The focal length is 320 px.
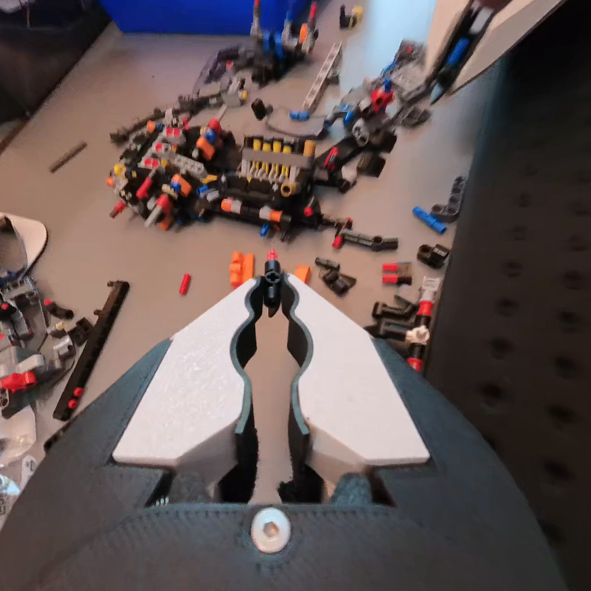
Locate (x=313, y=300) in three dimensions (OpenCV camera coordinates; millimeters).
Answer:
(6, 2, 114)

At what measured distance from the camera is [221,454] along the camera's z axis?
0.066 meters

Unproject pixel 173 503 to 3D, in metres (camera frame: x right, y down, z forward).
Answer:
(-0.022, 0.037, 0.052)

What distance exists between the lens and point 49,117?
0.380m

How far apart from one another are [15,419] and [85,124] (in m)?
0.324

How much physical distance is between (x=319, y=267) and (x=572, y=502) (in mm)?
156

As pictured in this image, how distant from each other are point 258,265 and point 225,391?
0.498 feet

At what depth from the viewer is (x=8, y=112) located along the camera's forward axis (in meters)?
0.385

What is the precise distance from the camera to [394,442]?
6.6 centimetres

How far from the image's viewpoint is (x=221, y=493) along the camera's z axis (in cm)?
15.9

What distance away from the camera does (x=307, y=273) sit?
0.202 metres

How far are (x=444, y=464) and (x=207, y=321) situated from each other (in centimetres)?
7.4

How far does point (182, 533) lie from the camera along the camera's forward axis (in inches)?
1.80

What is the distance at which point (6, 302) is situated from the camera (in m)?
0.218

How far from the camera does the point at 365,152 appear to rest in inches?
9.52

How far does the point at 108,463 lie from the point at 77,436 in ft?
0.036

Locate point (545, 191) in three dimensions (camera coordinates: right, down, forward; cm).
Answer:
(13.1, -5.4, 18.0)

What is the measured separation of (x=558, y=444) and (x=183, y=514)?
0.147 m
